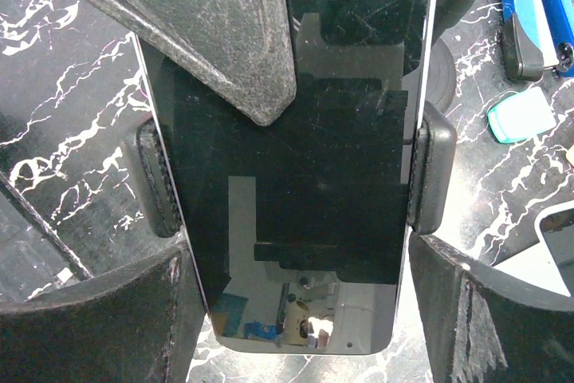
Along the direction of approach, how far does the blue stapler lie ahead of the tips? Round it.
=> About 24 centimetres
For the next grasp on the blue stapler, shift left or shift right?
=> Right
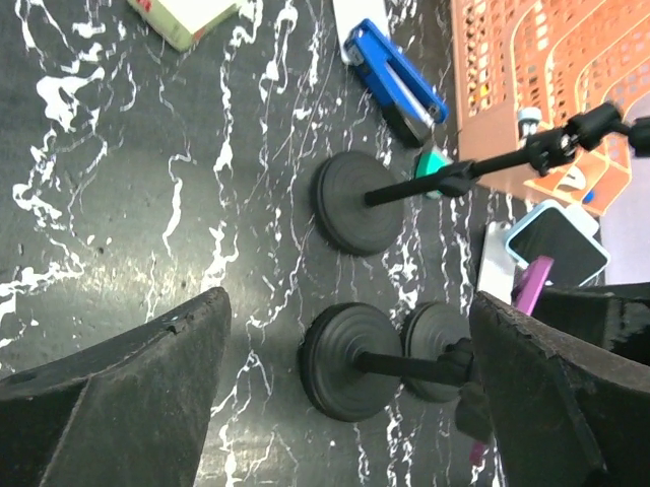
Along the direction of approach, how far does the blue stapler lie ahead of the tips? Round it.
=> About 37 centimetres
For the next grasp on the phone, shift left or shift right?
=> Right
